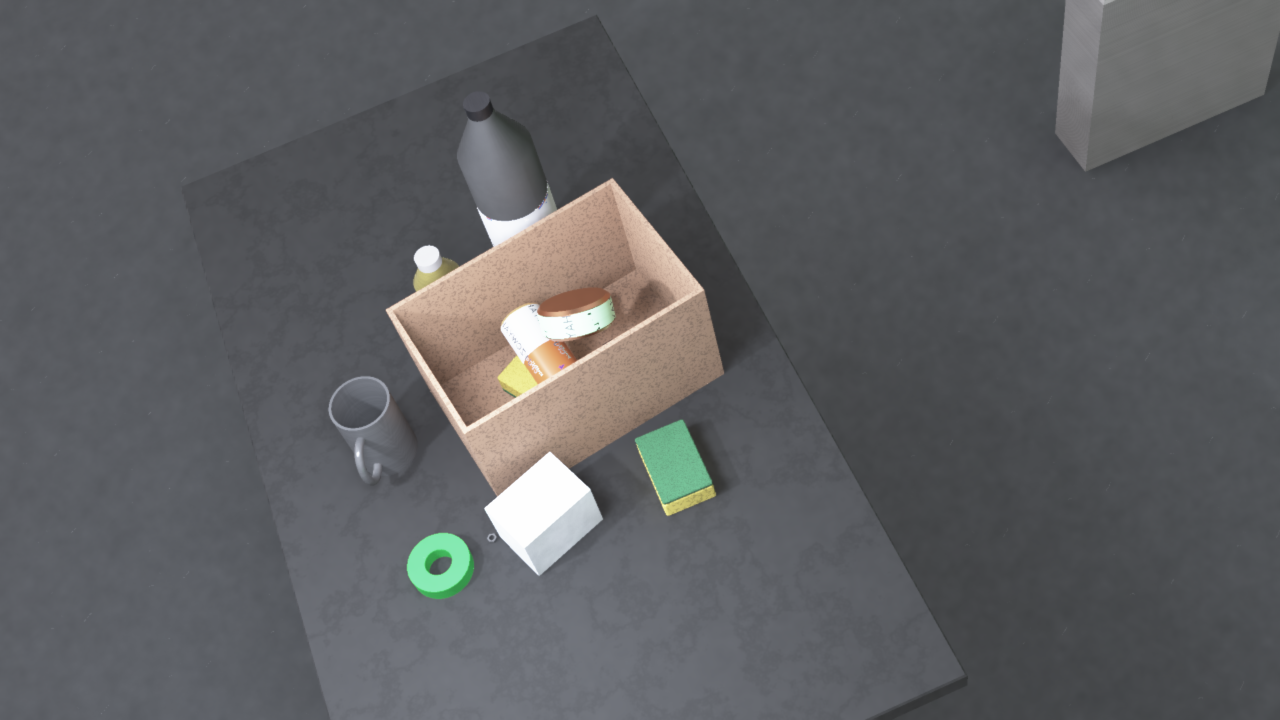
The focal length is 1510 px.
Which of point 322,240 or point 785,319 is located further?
point 785,319

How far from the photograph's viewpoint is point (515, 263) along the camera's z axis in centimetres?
174.2

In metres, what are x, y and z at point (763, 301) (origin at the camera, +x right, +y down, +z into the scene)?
(0.216, -0.103, 2.639)

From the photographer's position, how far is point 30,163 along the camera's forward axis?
10.355 ft

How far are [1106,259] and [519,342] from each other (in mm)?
1265

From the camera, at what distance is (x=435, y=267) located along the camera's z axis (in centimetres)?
175.3

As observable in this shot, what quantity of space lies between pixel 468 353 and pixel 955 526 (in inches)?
36.14

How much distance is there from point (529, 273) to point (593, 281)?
104 millimetres

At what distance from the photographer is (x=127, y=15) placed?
11.028ft

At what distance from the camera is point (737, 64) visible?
295.6 cm

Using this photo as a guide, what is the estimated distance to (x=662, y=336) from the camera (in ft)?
5.40

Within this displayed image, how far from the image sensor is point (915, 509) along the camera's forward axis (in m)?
2.37

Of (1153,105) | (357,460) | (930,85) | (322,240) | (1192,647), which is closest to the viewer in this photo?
(357,460)

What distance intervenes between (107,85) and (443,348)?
1.82m

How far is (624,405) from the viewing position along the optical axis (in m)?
1.70

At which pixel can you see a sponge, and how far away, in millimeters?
[675, 467], 1673 millimeters

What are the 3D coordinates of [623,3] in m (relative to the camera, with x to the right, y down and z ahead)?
(-0.034, -0.735, 3.105)

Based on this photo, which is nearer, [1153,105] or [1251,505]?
[1251,505]
